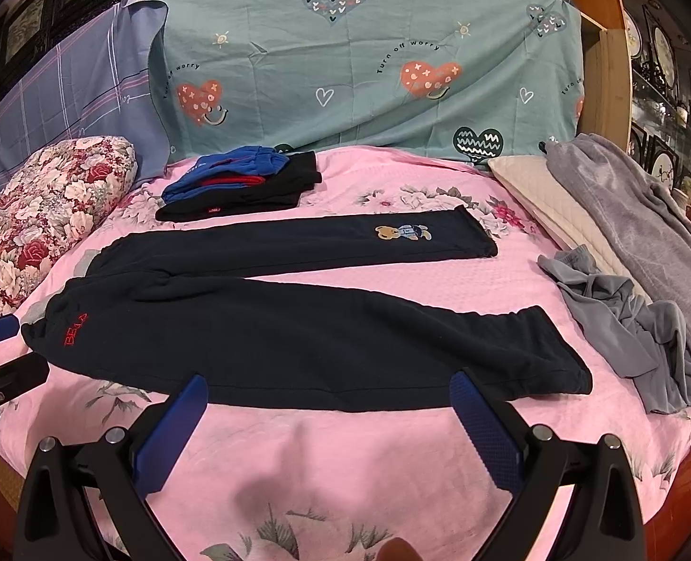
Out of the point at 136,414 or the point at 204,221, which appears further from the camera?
the point at 204,221

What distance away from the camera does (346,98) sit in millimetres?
606

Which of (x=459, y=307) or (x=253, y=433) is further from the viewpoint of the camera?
(x=459, y=307)

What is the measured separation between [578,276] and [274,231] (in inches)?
18.21

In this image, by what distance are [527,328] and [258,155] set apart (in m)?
0.552

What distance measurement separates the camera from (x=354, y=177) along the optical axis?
0.589 meters

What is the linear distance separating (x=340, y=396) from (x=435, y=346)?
0.306 feet

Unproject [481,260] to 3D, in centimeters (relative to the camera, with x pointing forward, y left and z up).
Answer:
(38.1, -19.3, 3.0)

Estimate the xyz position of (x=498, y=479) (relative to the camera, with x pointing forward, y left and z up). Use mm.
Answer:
(63, -47, -59)

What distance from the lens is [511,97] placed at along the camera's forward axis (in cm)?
58.7

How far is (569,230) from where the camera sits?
398 mm

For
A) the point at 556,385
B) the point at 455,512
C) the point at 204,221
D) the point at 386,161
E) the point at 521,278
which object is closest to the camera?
the point at 455,512

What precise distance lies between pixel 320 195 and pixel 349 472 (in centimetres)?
47.0

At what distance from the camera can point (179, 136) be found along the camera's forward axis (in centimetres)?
67.6

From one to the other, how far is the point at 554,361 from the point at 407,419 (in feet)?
0.420

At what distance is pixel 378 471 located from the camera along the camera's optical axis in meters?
0.153

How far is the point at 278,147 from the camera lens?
0.663m

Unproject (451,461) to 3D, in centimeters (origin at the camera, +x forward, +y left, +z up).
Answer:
(15.5, -7.2, -11.8)

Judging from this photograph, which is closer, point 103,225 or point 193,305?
point 193,305

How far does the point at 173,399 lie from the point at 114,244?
0.443 metres

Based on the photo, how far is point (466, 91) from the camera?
0.591 metres

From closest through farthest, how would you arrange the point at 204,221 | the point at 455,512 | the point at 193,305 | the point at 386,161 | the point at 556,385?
1. the point at 455,512
2. the point at 556,385
3. the point at 193,305
4. the point at 204,221
5. the point at 386,161

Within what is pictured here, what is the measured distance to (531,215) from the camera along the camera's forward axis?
0.520 m
